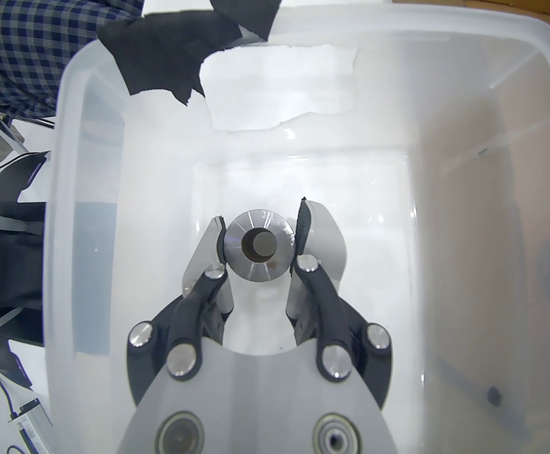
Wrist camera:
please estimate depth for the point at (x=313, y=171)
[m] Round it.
0.16m
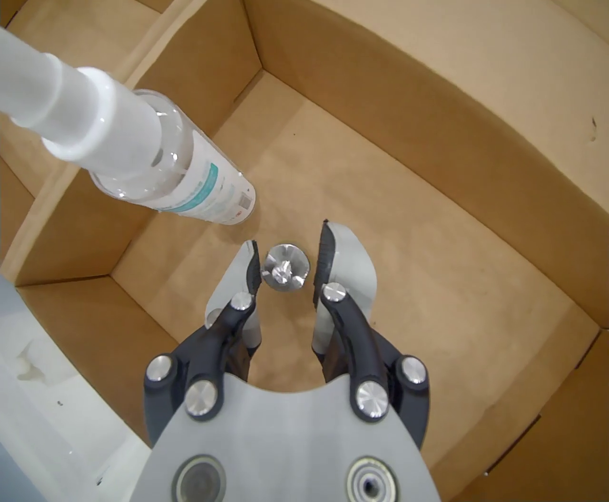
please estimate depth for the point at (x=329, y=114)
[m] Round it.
0.16m
